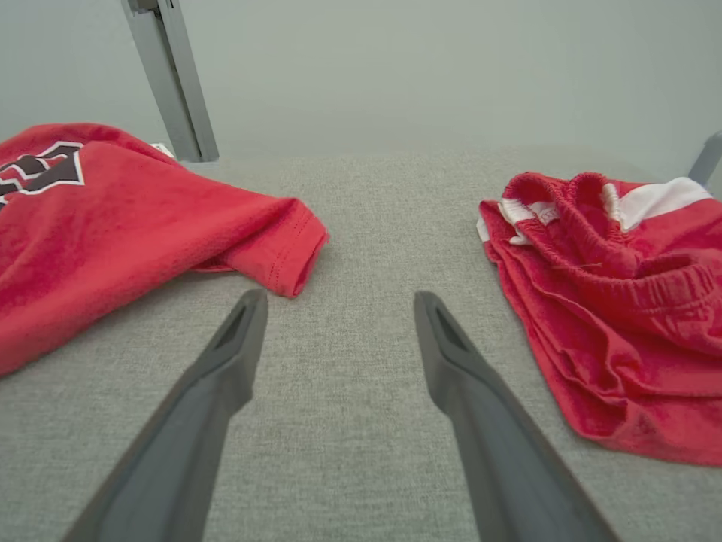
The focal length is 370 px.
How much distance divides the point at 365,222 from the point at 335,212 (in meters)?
0.03

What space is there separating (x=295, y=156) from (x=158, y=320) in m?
0.53

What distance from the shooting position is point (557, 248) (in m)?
0.21

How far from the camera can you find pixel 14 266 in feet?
0.57

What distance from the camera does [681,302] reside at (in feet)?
0.53

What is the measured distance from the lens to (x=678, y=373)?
0.17m

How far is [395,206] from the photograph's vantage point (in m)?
0.28

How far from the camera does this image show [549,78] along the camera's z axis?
64.3 cm

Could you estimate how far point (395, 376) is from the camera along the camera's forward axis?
7.01 inches

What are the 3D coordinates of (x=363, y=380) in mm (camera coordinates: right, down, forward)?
(1, 51, 175)

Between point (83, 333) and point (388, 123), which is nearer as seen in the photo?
point (83, 333)

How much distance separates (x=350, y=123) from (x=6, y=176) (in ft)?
1.74

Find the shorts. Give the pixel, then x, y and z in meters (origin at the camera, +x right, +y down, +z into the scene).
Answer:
[642,300], at (0.120, 0.013, 0.168)

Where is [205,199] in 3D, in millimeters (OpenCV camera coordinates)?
(-97, -45, 225)

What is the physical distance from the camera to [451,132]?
682 millimetres

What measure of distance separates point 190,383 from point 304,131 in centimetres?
63.7

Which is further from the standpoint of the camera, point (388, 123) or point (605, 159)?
point (388, 123)
